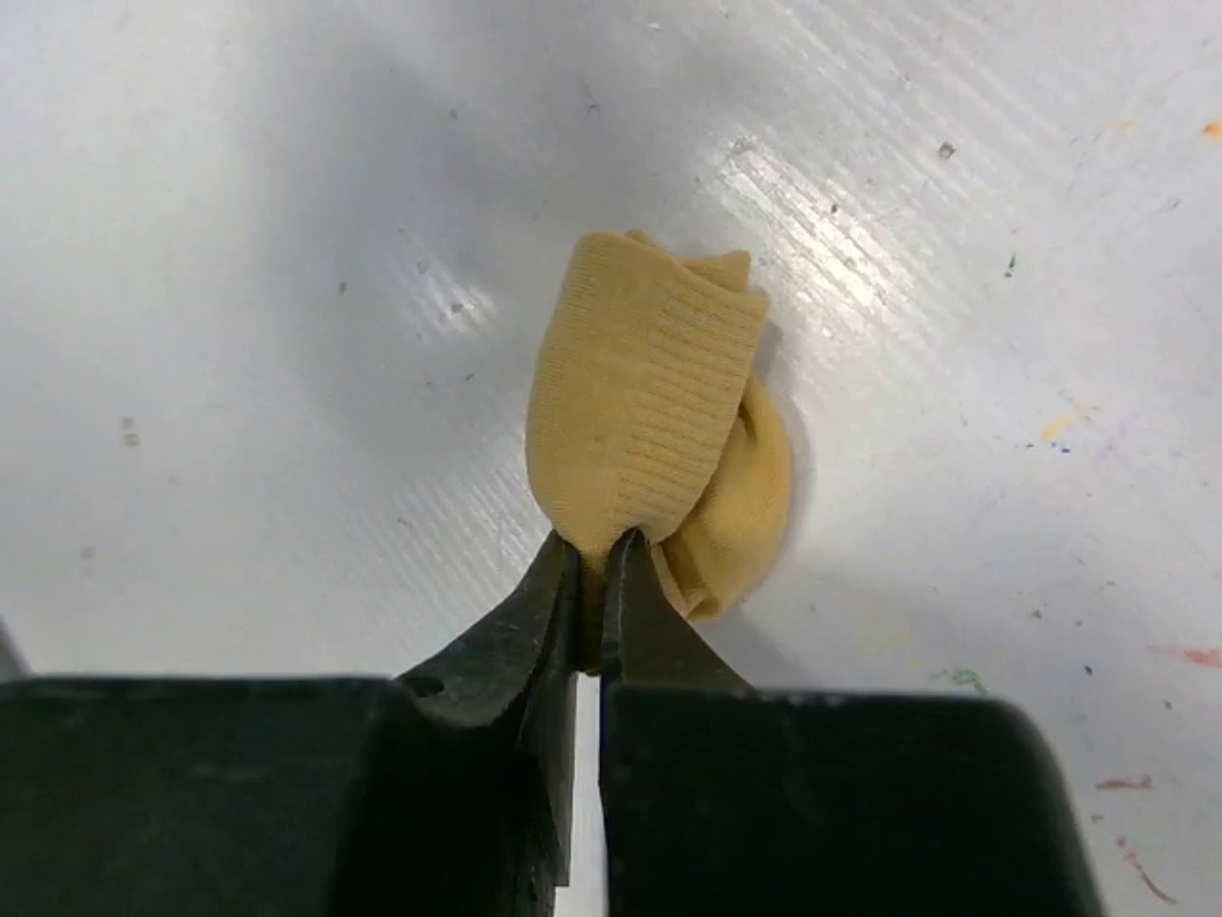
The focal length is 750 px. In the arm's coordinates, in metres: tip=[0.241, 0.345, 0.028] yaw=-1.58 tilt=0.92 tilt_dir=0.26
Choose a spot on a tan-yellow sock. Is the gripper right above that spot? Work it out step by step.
Tan-yellow sock: pixel (655, 434)
Where the gripper would land: (630, 538)
Gap right in the image ≈ 0.015 m
Gap up in the image ≈ 0.022 m
Image right, in the arm's axes = (cos(yaw), sin(yaw)) = (cos(-1.58), sin(-1.58)) = (-0.009, -1.000)
Image up, in the arm's axes = (-sin(yaw), cos(yaw)) = (1.000, -0.009)
Move = gap right · image right + gap up · image up = 0.015 · (-0.009, -1.000) + 0.022 · (1.000, -0.009) = (0.022, -0.015) m
Target = tip + move = (0.241, 0.345) + (0.022, -0.015) = (0.263, 0.330) m
Distance to move = √(0.022² + (-0.015)²) = 0.027 m
Lined up (within 0.02 m)? 0.027 ≥ 0.02, so no
